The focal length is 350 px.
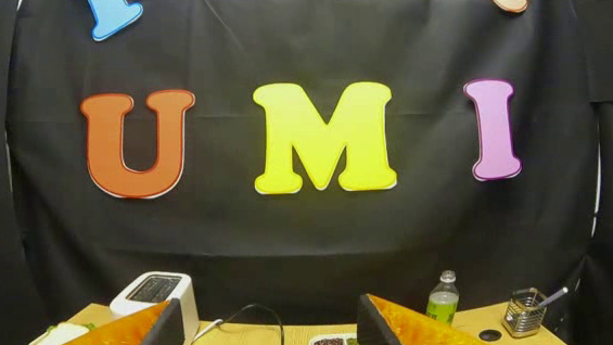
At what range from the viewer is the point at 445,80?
2.781 feet

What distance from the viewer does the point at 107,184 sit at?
0.77 metres

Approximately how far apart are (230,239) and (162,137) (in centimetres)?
32.7

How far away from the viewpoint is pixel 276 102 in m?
0.81

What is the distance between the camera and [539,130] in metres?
0.88

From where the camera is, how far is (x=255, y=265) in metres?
0.81

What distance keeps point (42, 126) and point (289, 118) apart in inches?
27.04

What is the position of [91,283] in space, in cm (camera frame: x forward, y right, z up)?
(77.4, -57.6, -35.7)

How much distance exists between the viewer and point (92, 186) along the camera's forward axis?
2.525 feet

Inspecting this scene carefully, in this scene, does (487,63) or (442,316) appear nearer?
(442,316)

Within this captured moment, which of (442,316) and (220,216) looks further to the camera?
(220,216)

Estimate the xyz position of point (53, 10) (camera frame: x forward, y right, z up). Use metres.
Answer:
(0.742, -0.767, 0.559)

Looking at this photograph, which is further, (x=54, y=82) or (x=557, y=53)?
(x=557, y=53)

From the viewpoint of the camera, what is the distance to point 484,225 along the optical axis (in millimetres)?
864

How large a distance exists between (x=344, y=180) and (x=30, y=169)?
33.83 inches

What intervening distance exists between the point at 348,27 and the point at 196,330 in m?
0.92

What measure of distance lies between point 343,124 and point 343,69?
156mm

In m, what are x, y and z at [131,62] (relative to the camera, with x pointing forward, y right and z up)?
(0.776, -0.449, 0.321)

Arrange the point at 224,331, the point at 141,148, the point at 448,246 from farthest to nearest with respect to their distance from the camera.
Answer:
the point at 448,246
the point at 141,148
the point at 224,331

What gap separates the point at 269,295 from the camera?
2.682 feet

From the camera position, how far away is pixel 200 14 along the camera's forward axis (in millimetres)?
787

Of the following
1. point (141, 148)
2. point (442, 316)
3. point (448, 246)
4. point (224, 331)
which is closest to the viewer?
point (442, 316)

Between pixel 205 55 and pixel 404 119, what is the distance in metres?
0.53
